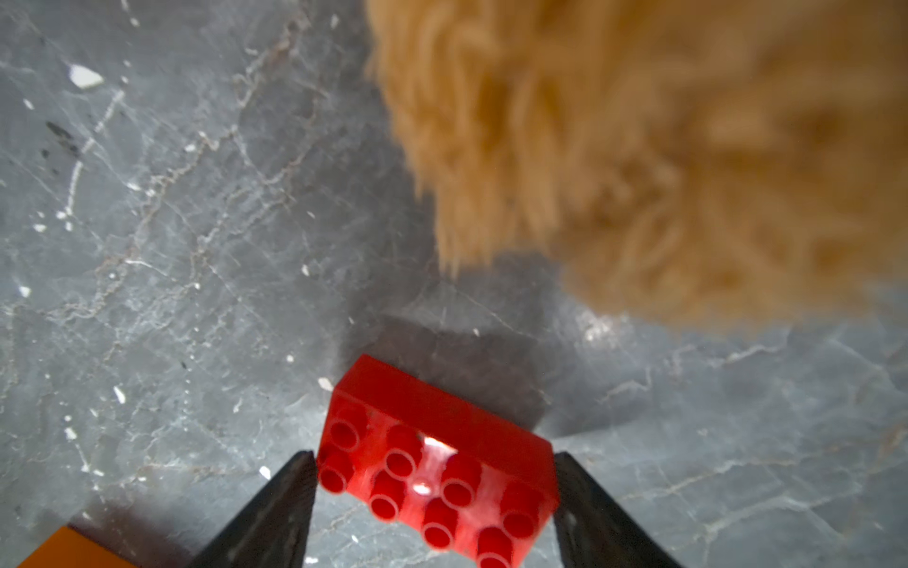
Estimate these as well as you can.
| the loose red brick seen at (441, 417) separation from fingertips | 1.5 centimetres |
